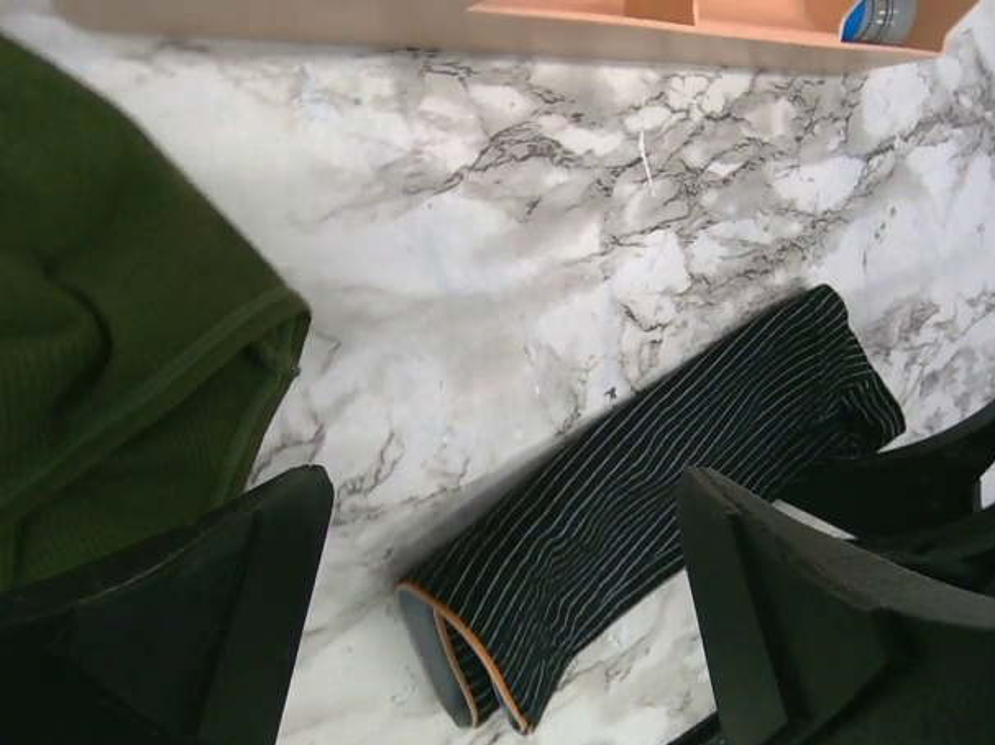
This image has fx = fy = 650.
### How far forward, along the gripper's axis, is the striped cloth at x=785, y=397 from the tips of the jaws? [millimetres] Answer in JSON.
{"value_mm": 122}

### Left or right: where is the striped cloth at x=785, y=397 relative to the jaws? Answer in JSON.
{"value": "right"}

